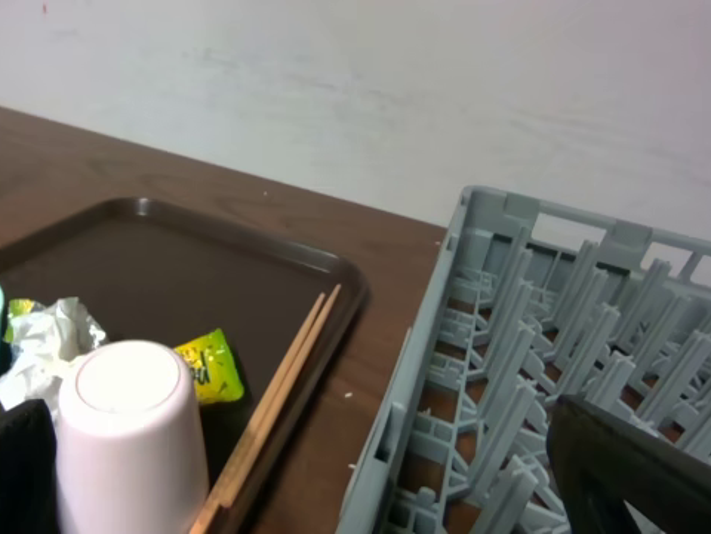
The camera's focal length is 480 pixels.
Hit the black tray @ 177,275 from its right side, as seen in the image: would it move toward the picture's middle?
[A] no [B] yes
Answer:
A
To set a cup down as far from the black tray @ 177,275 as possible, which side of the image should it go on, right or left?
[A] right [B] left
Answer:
A
